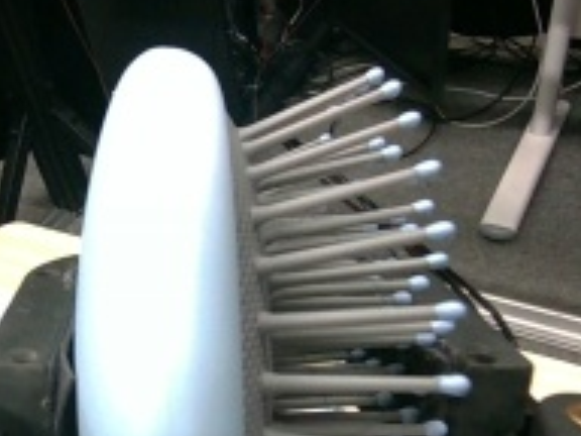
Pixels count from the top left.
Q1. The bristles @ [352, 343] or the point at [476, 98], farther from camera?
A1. the point at [476, 98]

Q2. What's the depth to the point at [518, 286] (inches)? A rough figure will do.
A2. approximately 53 inches

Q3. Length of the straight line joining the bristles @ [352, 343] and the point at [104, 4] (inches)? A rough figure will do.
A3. approximately 58 inches

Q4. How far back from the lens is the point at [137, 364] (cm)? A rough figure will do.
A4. approximately 6 centimetres

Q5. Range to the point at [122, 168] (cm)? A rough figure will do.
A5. approximately 7 centimetres

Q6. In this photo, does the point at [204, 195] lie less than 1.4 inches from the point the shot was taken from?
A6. no

